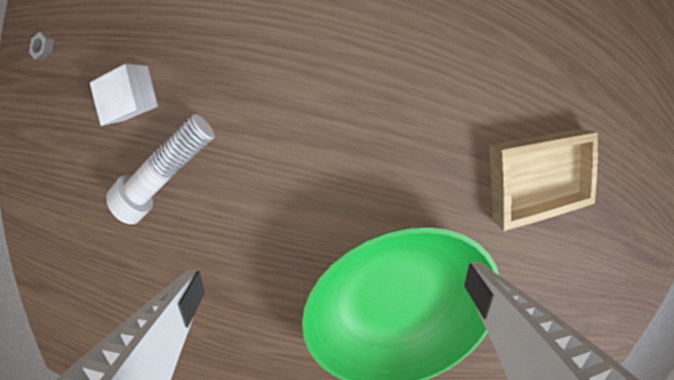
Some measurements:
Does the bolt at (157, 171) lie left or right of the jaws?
left
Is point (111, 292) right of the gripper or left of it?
left
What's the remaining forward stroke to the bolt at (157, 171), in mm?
85 mm
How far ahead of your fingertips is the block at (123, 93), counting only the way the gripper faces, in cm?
8.1 cm
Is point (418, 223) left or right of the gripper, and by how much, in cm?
right by 6.3 cm
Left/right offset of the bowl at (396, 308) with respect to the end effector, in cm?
right by 5.5 cm
